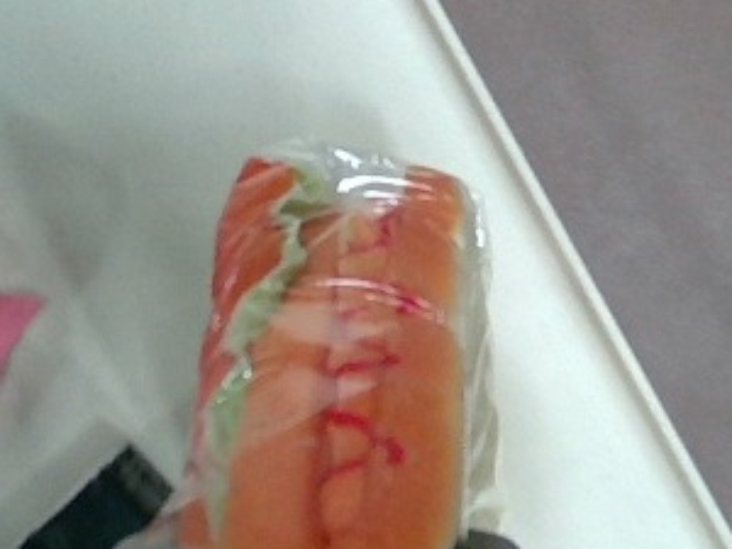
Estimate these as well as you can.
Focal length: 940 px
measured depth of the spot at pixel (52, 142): 10.3 inches
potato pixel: can't see any potato
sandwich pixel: (342, 379)
